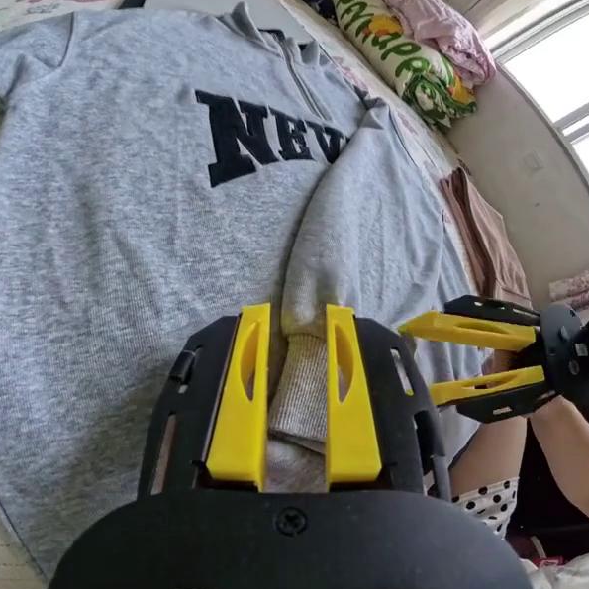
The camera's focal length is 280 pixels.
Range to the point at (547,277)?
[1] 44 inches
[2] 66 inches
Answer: [1]
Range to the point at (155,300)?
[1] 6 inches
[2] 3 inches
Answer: [1]
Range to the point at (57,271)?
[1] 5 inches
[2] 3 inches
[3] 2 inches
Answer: [1]
